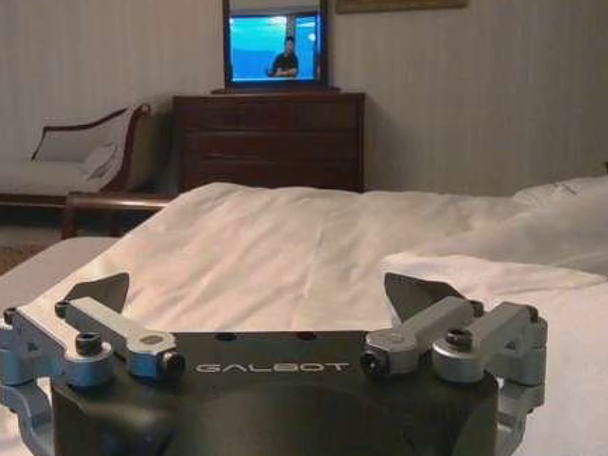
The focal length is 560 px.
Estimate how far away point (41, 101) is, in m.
4.087
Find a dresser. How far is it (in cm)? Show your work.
Location: (274, 139)
Edges: (176, 140), (362, 140)
Apparent size = 362 - 176 = 186 px
Real size: about 111.0 cm
Depth = focal length * real size / apparent size = 560 * 111.0 / 186 = 334.2 cm
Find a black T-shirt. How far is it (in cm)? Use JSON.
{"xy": [284, 62], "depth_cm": 364.6}
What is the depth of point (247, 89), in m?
3.714
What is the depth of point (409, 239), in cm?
127.2
